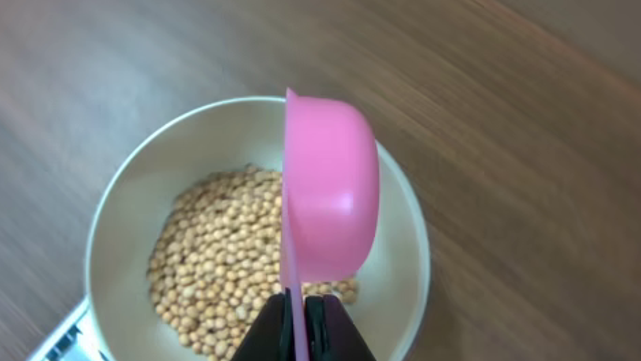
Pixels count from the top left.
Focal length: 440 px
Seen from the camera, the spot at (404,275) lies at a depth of 0.239 m.
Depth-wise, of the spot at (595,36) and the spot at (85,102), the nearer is the spot at (85,102).
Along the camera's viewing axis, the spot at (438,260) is 0.328 m out.
